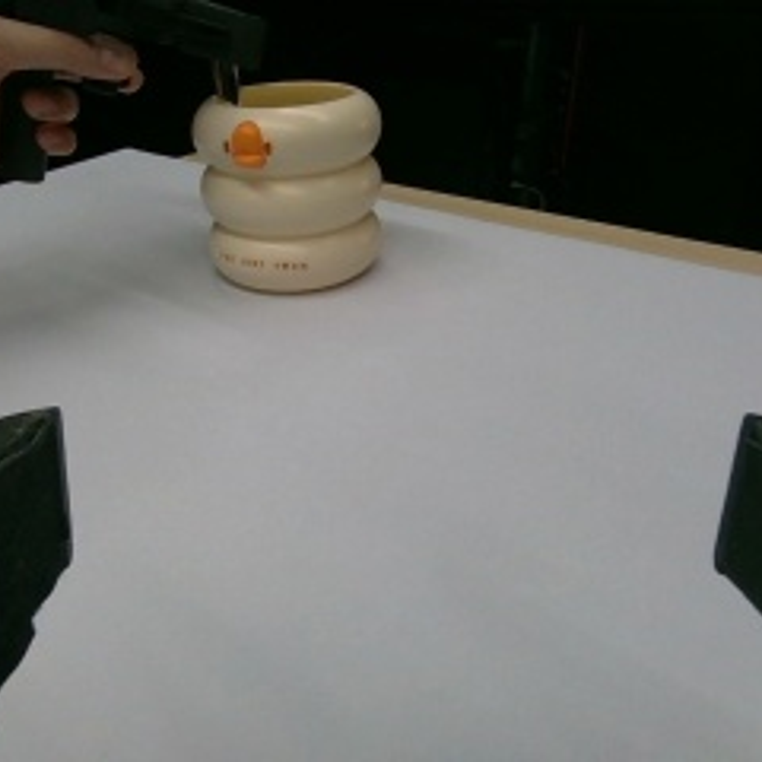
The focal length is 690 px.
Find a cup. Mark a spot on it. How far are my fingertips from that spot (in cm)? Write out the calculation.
Where the fingertips would meet: at (377, 420), depth ~ 11.2 cm
Cup: at (284, 144), depth ~ 34.1 cm
Ahead = object depth - fingertip depth = 34.1 - 11.2 = 22.9 cm
Right of the fingertips ~ -2.8 cm
Down from the fingertips ~ -12.3 cm
Distance = sqrt(ahead**2 + right**2 + down**2) = sqrt(22.9**2 + (-2.8)**2 + (-12.3)**2) = 26.1 cm
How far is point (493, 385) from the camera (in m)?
0.30
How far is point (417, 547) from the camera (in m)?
0.22
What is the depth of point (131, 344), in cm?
35.2
